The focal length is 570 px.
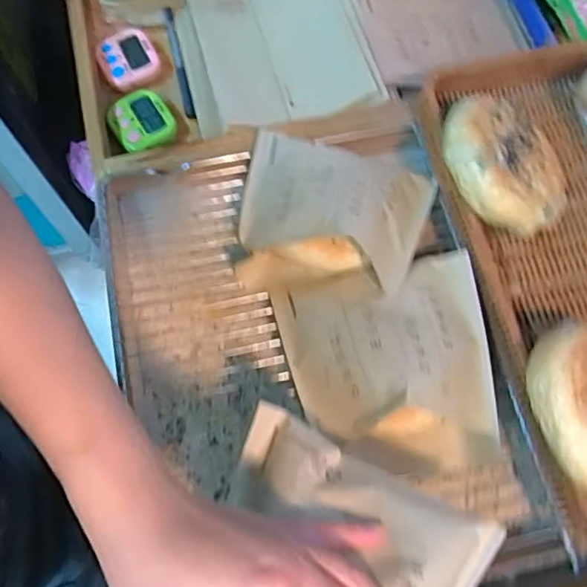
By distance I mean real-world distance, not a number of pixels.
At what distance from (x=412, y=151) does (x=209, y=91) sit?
0.230 metres

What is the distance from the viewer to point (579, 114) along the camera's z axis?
50.3cm

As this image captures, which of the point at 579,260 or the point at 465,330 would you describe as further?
the point at 579,260

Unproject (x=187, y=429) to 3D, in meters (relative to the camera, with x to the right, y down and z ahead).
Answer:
(-0.089, 0.114, 0.482)

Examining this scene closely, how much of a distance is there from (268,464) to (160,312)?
22.3 cm

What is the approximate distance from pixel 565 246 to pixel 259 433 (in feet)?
1.032

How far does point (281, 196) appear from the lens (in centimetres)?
45.0

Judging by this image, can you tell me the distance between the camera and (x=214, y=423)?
48.6cm

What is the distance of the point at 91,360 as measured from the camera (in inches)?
11.27

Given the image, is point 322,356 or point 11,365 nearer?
point 11,365

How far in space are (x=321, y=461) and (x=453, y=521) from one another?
8.3cm

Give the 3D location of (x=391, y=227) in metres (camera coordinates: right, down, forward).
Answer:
(0.077, -0.051, 0.447)

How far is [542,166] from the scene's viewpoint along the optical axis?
45.7 centimetres

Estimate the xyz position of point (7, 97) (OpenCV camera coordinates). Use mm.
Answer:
(-483, -331, 967)

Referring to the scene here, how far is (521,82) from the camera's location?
53.2cm

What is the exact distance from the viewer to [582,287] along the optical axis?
1.571ft

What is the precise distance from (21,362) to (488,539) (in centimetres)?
27.0

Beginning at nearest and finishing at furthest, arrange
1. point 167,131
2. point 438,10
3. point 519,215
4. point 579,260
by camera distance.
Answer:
point 519,215
point 579,260
point 167,131
point 438,10

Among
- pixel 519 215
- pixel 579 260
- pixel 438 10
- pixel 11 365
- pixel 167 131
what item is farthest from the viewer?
pixel 438 10

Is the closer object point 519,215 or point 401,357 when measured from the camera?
point 401,357

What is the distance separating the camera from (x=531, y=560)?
41.1 cm

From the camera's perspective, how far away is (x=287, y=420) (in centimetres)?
36.3

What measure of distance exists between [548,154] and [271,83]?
28.3 centimetres
